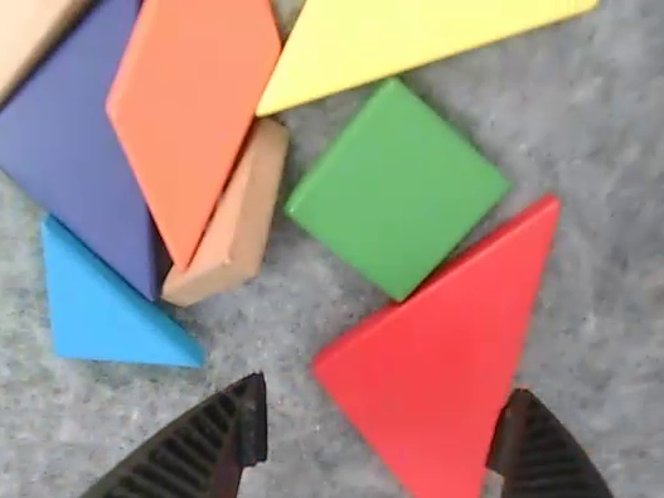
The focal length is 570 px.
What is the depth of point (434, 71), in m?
0.122
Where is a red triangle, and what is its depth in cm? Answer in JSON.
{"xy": [442, 354], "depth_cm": 14.2}
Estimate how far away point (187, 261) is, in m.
0.125
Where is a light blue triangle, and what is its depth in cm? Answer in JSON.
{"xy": [97, 314], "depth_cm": 13.2}
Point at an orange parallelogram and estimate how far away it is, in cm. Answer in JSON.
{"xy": [190, 109], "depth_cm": 11.5}
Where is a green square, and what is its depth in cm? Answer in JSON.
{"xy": [397, 185], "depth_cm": 12.4}
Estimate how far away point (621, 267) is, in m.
0.141
